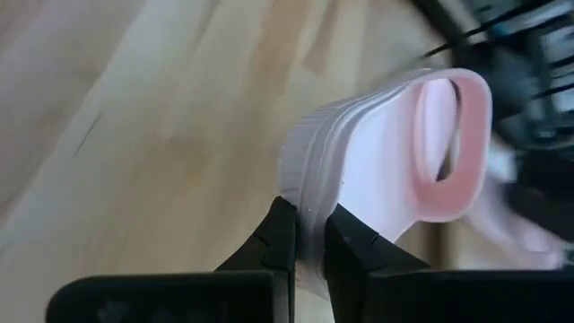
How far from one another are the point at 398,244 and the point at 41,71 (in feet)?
1.18

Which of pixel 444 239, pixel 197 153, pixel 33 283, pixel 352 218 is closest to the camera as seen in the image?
pixel 352 218

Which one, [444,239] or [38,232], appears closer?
[38,232]

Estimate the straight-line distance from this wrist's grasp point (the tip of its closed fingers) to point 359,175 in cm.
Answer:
4.4

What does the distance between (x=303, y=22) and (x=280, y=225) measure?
0.30 meters

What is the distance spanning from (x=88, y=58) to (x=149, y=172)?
0.276 feet

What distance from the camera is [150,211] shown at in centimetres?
19.3

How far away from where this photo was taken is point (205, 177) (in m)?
0.22

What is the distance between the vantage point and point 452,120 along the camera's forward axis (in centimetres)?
17.5

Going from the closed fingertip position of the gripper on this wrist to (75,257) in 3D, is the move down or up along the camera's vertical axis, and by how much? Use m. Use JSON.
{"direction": "down", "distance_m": 0.038}

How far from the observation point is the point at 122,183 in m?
0.19

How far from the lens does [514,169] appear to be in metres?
0.48

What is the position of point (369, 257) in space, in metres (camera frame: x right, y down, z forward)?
(0.019, 0.022, 0.065)

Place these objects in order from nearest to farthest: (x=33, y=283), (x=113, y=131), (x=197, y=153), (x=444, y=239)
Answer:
(x=33, y=283) → (x=113, y=131) → (x=197, y=153) → (x=444, y=239)

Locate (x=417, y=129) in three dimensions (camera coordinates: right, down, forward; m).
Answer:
(0.077, -0.018, 0.171)

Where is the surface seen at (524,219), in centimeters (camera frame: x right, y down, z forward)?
(33.0, 8.3, 40.0)

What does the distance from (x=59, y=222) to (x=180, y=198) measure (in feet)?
0.23

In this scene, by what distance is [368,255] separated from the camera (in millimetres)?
65

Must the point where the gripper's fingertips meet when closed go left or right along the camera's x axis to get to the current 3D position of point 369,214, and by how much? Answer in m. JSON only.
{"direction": "right", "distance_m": 0.033}

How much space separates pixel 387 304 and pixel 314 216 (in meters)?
0.04

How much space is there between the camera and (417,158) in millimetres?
174

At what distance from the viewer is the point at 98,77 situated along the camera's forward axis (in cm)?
19.2

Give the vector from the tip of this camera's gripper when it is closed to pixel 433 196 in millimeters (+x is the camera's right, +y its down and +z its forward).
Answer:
(80, 4, 69)

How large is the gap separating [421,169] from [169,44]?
203 millimetres

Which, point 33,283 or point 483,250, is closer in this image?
point 33,283

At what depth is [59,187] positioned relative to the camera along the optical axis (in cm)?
16.8

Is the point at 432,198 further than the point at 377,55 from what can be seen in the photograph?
No
